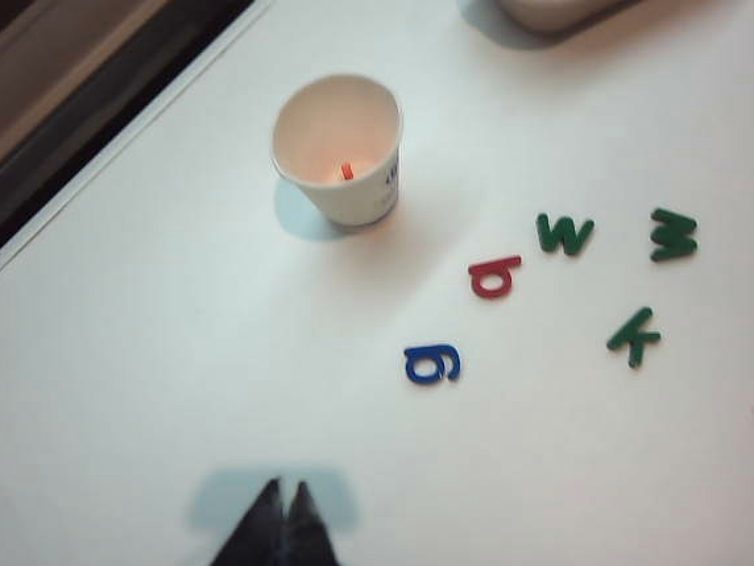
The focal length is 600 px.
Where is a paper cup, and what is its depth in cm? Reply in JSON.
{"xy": [335, 149], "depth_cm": 38.0}
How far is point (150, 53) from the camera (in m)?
0.48
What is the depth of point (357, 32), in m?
0.45
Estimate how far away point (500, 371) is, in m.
0.35
